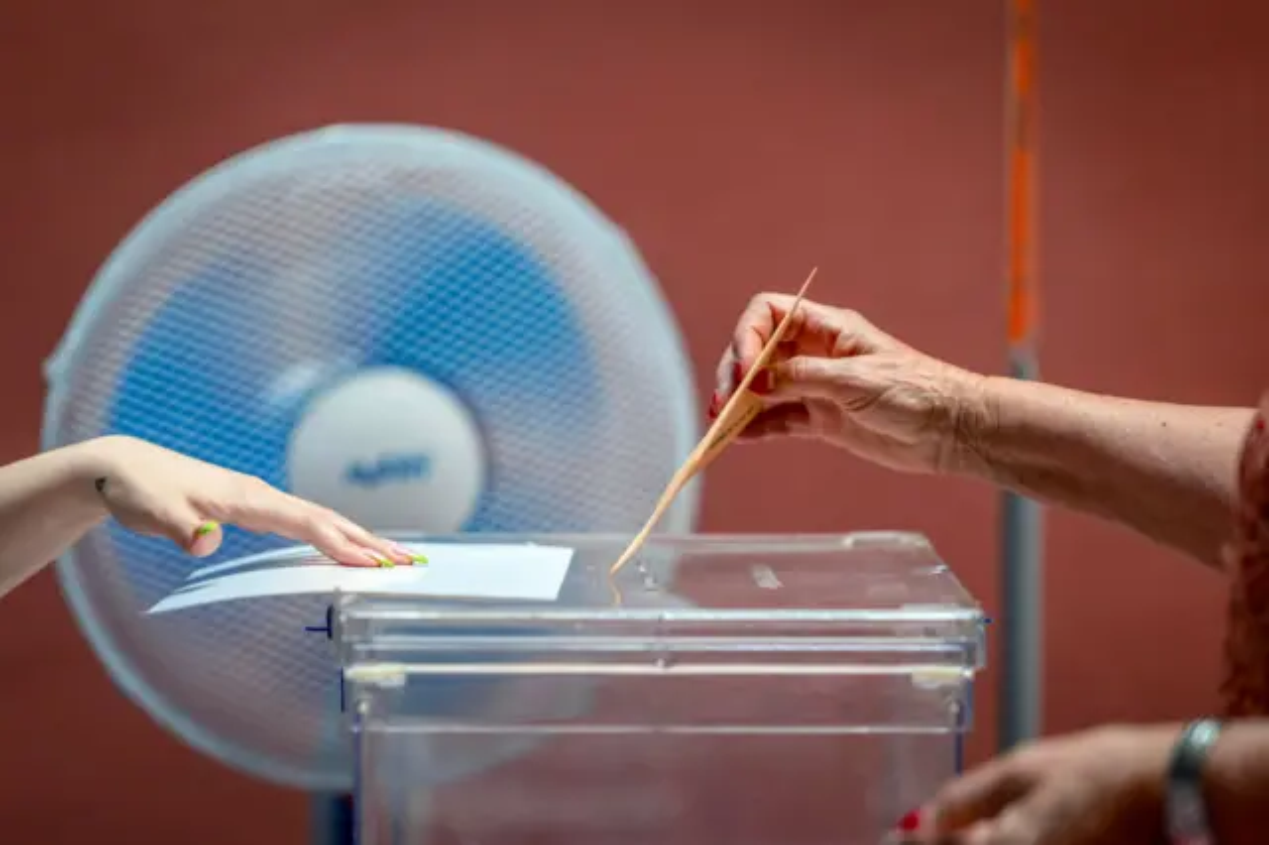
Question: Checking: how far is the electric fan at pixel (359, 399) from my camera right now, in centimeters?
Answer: 147.3

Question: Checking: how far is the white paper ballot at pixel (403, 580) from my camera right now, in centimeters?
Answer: 134.3

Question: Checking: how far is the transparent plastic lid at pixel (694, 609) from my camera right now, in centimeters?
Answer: 130.1

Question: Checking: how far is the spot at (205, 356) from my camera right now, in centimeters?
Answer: 148.5

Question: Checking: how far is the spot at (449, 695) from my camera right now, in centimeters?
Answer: 130.6

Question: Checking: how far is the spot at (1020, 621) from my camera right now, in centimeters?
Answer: 193.2

